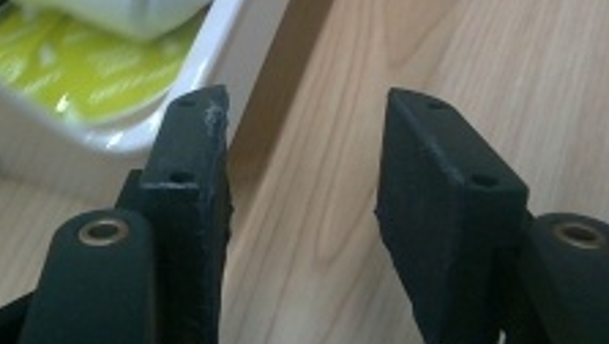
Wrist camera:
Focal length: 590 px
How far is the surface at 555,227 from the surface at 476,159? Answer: 0.013 meters.
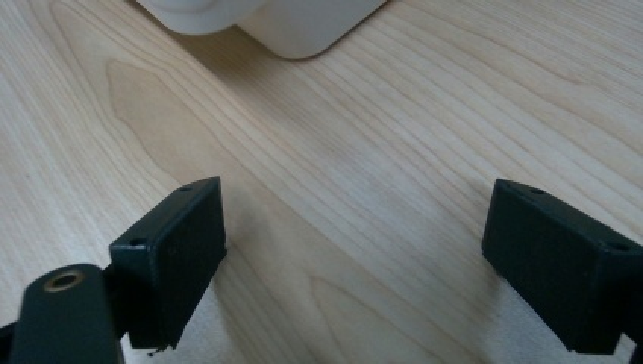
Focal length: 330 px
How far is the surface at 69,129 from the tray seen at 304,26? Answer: 0.098 meters.
